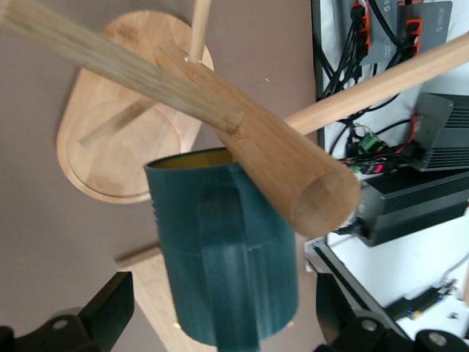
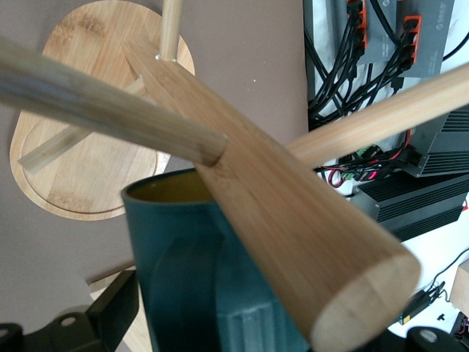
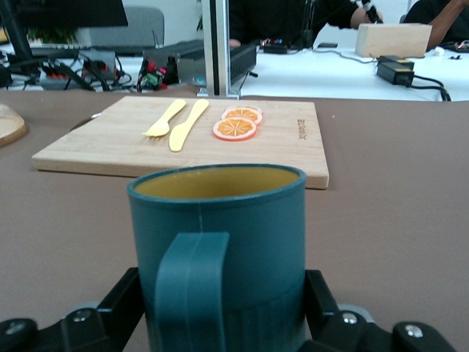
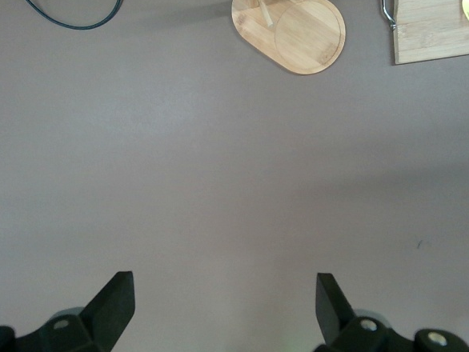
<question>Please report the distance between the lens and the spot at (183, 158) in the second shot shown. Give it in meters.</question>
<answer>0.080 metres</answer>
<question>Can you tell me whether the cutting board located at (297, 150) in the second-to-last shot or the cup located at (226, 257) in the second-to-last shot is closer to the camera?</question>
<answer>The cup</answer>
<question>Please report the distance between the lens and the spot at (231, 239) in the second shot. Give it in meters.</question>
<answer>0.091 metres</answer>
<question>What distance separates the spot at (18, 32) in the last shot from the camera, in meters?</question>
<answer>0.612 metres</answer>
